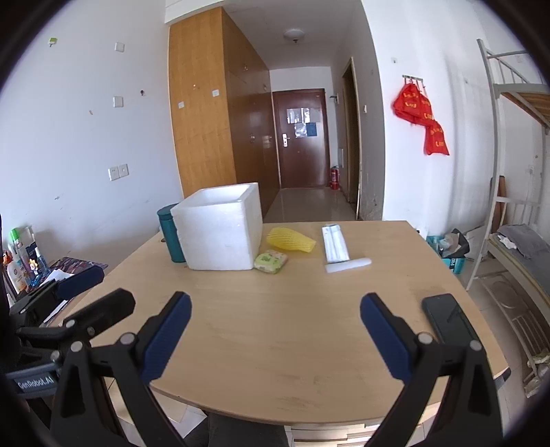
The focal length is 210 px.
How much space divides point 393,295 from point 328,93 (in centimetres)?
415.0

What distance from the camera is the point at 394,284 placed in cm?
36.3

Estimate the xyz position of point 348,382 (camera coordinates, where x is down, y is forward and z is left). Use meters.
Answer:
(0.188, 0.207, -0.093)

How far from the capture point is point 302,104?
11.375ft

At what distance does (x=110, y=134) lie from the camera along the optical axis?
0.95 m

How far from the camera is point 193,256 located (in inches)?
18.29

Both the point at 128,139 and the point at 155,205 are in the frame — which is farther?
the point at 155,205

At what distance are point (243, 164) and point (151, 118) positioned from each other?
100.7 cm

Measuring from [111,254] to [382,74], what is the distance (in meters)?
2.31

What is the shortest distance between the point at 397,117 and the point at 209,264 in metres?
1.66

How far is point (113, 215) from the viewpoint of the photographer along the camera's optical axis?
107.9 cm

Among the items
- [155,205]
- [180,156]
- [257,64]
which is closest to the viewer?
[155,205]

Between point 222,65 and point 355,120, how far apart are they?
195.6 cm

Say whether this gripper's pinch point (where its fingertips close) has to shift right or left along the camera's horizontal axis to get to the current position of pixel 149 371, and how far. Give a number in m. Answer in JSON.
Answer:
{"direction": "left", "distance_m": 0.049}

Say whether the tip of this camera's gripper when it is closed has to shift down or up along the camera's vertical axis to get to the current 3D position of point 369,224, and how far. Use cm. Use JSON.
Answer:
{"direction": "up", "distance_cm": 6.8}

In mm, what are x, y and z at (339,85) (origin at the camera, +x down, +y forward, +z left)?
(-2392, 2669, -1022)

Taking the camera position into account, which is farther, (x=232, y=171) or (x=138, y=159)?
(x=232, y=171)

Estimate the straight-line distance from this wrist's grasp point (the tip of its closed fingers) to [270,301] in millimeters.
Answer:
254

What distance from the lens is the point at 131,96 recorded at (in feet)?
3.42

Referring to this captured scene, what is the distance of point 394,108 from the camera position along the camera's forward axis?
1180 mm

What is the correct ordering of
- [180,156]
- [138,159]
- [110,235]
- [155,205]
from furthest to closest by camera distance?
1. [180,156]
2. [155,205]
3. [138,159]
4. [110,235]

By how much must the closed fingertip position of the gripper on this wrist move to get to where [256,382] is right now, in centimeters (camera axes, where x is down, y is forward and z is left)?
(15.5, 9.4, 2.5)

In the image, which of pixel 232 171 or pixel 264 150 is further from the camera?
pixel 264 150

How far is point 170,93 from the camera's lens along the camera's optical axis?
1466mm

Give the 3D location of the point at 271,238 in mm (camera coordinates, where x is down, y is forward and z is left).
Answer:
(10, 526, 10)

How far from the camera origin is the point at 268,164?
3122 mm

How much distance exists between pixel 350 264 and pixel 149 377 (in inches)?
16.95
